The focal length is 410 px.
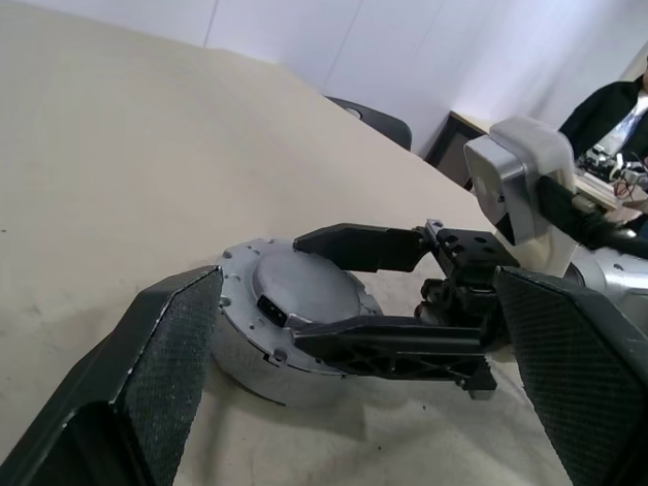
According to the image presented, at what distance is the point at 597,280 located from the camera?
19.4cm

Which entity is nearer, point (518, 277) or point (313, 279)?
point (518, 277)

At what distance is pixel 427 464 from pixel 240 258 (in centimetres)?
14.1

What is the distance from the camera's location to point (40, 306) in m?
0.183

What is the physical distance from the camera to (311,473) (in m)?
0.173

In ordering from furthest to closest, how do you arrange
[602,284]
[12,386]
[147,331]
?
[602,284]
[12,386]
[147,331]

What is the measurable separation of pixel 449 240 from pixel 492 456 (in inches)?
5.00

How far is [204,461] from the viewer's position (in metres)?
0.158

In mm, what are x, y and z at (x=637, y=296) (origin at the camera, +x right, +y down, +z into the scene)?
(157, 27, 200)

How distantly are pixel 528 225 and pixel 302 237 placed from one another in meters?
0.117

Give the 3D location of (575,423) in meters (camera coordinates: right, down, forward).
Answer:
(0.044, 0.032, 0.071)

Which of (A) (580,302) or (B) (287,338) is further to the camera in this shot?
(B) (287,338)

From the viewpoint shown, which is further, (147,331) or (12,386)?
(12,386)

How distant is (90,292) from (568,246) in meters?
0.225

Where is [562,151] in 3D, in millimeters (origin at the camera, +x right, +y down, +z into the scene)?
(93, -36, 157)

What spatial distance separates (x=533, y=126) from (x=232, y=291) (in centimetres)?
15.1

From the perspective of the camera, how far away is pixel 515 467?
0.743 ft

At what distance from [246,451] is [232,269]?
0.080 meters

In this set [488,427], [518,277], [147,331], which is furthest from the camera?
[488,427]

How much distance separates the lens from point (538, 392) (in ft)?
0.272

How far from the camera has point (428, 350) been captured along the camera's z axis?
0.513 ft

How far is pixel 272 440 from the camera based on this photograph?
178 millimetres

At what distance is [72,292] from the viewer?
0.648ft
